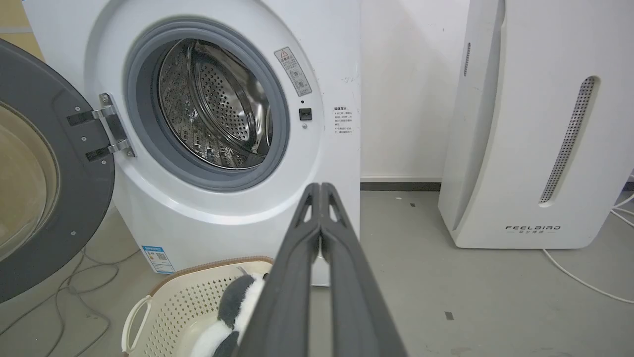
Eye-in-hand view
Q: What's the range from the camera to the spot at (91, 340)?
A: Roughly 0.578 metres
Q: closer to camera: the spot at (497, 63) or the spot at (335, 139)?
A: The spot at (335, 139)
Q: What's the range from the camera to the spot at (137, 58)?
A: Roughly 0.435 metres
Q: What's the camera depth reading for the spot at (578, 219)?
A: Roughly 0.610 metres
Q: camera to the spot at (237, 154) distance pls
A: Roughly 0.882 metres
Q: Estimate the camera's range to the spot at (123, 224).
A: Roughly 1.019 metres
